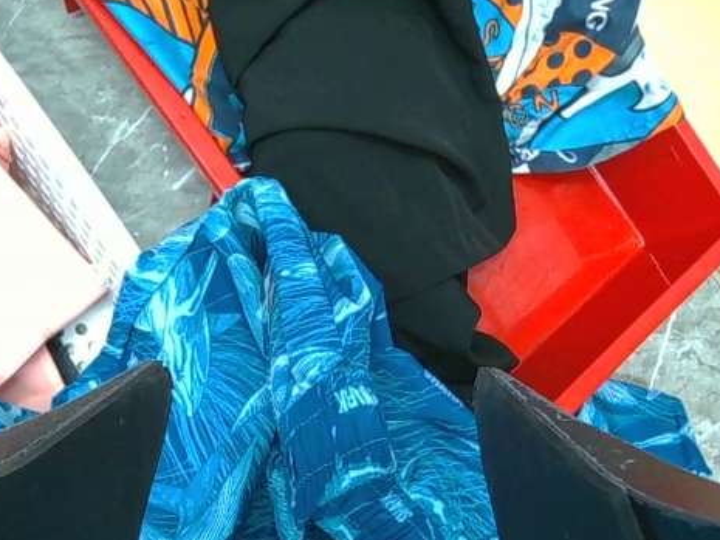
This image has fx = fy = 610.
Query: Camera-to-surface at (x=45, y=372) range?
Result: 11.9 in.
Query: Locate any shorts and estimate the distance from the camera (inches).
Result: (x=304, y=491), 8.4 in
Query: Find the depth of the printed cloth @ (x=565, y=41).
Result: 16.4 in.
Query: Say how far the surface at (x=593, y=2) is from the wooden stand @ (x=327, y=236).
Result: Not visible.
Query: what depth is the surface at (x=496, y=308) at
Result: 16.8 in.
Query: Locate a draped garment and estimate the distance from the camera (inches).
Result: (x=364, y=87), 12.8 in
